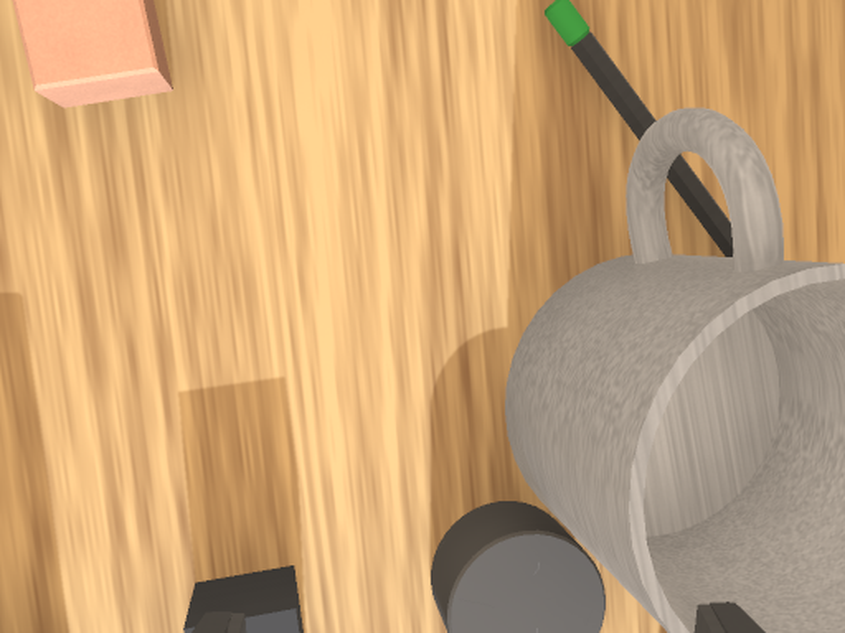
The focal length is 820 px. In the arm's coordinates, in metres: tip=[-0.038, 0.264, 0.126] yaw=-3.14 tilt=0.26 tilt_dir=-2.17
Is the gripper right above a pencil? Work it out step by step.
Pencil: at (637, 117)
Spot straight below the gripper: (390, 456)
Error right in the image ≈ 0.072 m
Error up in the image ≈ 0.097 m
Image right, in the arm's axes = (cos(yaw), sin(yaw)) = (cos(-3.14), sin(-3.14)) = (-1.000, -0.002)
Image up, in the arm's axes = (-sin(yaw), cos(yaw)) = (0.002, -1.000)
Move = error right × image right + error up × image up = 0.072 × (-1.000, -0.002) + 0.097 × (0.002, -1.000) = (-0.072, -0.097) m
Target = tip + move = (-0.038, 0.264) + (-0.072, -0.097) = (-0.110, 0.167) m
Length of the move = √((-0.072)² + (-0.097)²) = 0.121 m
Lined up (within 0.02 m)? 0.121 ≥ 0.02, so no
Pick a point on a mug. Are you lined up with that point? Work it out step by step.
Mug: at (725, 422)
Spot straight below the gripper: (390, 456)
Error right in the image ≈ 0.104 m
Error up in the image ≈ 0.006 m
Image right, in the arm's axes = (cos(yaw), sin(yaw)) = (cos(-3.14), sin(-3.14)) = (-1.000, -0.002)
Image up, in the arm's axes = (-sin(yaw), cos(yaw)) = (0.002, -1.000)
Move = error right × image right + error up × image up = 0.104 × (-1.000, -0.002) + 0.006 × (0.002, -1.000) = (-0.104, -0.006) m
Target = tip + move = (-0.038, 0.264) + (-0.104, -0.006) = (-0.142, 0.258) m
Length of the move = √((-0.104)² + (-0.006)²) = 0.104 m
Lined up (within 0.02 m)? 0.104 ≥ 0.02, so no
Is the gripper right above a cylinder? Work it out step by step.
Cylinder: at (515, 574)
Spot straight below the gripper: (390, 456)
Error right in the image ≈ 0.031 m
Error up in the image ≈ -0.027 m
Image right, in the arm's axes = (cos(yaw), sin(yaw)) = (cos(-3.14), sin(-3.14)) = (-1.000, -0.002)
Image up, in the arm's axes = (-sin(yaw), cos(yaw)) = (0.002, -1.000)
Move = error right × image right + error up × image up = 0.031 × (-1.000, -0.002) + (-0.027) × (0.002, -1.000) = (-0.031, 0.027) m
Target = tip + move = (-0.038, 0.264) + (-0.031, 0.027) = (-0.069, 0.291) m
Length of the move = √((-0.031)² + 0.027²) = 0.041 m
Lined up (within 0.02 m)? 0.041 ≥ 0.02, so no
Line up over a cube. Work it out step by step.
Cube: at (93, 50)
Spot straight below the gripper: (390, 456)
Error right in the image ≈ -0.071 m
Error up in the image ≈ 0.108 m
Image right, in the arm's axes = (cos(yaw), sin(yaw)) = (cos(-3.14), sin(-3.14)) = (-1.000, -0.002)
Image up, in the arm's axes = (-sin(yaw), cos(yaw)) = (0.002, -1.000)
Move = error right × image right + error up × image up = -0.071 × (-1.000, -0.002) + 0.108 × (0.002, -1.000) = (0.071, -0.108) m
Target = tip + move = (-0.038, 0.264) + (0.071, -0.108) = (0.033, 0.156) m
Length of the move = √(0.071² + (-0.108)²) = 0.129 m
Already lined up (within 0.02 m)? 0.129 ≥ 0.02, so no
